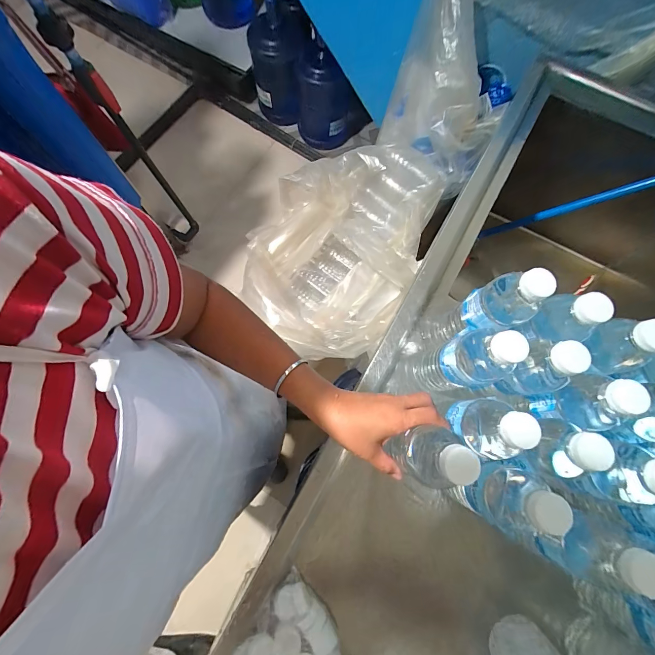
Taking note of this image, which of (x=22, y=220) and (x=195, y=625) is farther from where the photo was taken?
(x=195, y=625)

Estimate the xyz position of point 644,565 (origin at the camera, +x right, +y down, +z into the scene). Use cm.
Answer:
(24.8, 18.6, 25.0)

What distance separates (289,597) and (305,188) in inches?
35.09

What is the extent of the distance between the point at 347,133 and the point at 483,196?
1365mm

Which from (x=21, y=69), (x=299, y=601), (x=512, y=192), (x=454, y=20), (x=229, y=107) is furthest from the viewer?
(x=229, y=107)

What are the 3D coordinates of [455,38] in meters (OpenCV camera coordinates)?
(0.307, -0.696, 0.770)

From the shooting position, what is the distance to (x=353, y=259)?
1.128 meters

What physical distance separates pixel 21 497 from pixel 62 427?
33mm

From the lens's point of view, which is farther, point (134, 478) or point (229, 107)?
point (229, 107)

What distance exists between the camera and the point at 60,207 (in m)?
0.176

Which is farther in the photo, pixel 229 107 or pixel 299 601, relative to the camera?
pixel 229 107

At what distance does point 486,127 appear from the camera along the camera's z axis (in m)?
0.877

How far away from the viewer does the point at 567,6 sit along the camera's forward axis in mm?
719

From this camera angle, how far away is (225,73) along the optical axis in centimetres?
164.2

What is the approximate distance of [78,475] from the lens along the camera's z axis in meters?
0.169

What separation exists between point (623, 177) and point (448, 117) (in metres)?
0.471

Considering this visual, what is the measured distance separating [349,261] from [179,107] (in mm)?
1590

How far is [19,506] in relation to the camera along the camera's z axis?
0.147 metres

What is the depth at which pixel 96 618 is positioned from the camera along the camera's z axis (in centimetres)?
18.3

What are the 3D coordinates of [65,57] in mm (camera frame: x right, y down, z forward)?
(-601, -618, 732)

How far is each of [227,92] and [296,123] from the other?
0.411 m

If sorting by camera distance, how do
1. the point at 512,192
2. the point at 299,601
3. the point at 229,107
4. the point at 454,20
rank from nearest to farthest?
the point at 299,601 < the point at 454,20 < the point at 512,192 < the point at 229,107

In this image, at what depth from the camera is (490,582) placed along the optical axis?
0.445 m
